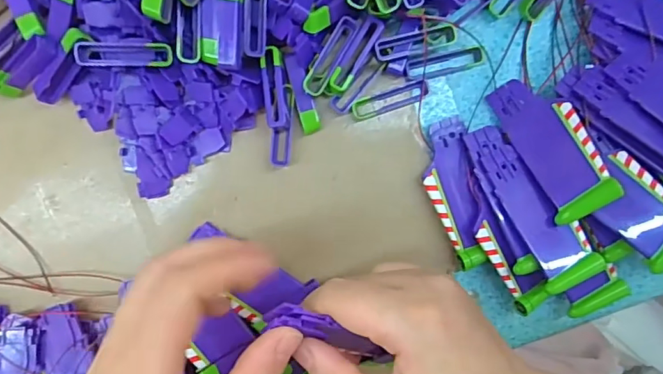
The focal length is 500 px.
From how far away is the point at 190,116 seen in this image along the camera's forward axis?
0.976ft

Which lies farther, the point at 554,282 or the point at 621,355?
the point at 621,355

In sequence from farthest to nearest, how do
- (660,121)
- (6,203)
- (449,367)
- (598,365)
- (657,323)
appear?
(657,323), (598,365), (6,203), (660,121), (449,367)

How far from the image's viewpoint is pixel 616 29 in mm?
292

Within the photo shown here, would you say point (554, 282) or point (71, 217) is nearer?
point (554, 282)

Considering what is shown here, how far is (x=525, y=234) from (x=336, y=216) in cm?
11.4

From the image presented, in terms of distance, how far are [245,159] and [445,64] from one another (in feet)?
0.438

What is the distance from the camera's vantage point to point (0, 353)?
0.949ft

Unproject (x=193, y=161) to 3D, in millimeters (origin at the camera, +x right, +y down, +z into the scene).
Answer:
(-80, -14, 303)

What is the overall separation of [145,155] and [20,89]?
0.075m

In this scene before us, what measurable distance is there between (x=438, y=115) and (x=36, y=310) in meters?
0.272

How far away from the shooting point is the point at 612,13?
0.966 ft

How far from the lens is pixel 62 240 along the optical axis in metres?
0.310

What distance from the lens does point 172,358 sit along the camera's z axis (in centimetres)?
18.5

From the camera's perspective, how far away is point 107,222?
308 mm

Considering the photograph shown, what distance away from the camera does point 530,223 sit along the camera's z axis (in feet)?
0.950

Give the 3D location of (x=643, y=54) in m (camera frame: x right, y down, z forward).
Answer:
(0.178, -0.074, 0.285)

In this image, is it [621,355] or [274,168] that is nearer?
[274,168]

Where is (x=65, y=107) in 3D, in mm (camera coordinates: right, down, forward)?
(-154, -45, 307)

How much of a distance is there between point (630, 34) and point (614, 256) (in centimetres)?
12.9

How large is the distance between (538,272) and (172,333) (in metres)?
0.208

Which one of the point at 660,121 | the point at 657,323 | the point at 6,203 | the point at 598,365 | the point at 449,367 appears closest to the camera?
the point at 449,367

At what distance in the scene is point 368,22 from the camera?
0.287 m
